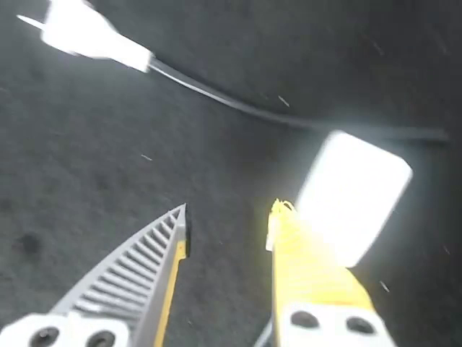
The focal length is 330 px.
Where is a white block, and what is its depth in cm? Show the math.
Position in the image: (354, 196)
Edges: (307, 174), (387, 220)
Size in the image = √((387 − 307)² + (220 − 174)²) = 92 px
True size ≈ 4.1 cm
Depth = focal length × true size / size in the image = 330 × 4.1 / 92 = 14.7 cm
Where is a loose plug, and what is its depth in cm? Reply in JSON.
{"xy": [87, 32], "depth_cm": 14.6}
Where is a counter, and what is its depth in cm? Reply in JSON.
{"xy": [109, 144], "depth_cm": 15.7}
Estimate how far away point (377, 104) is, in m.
0.141
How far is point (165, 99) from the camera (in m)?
0.151
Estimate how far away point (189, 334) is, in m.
0.168
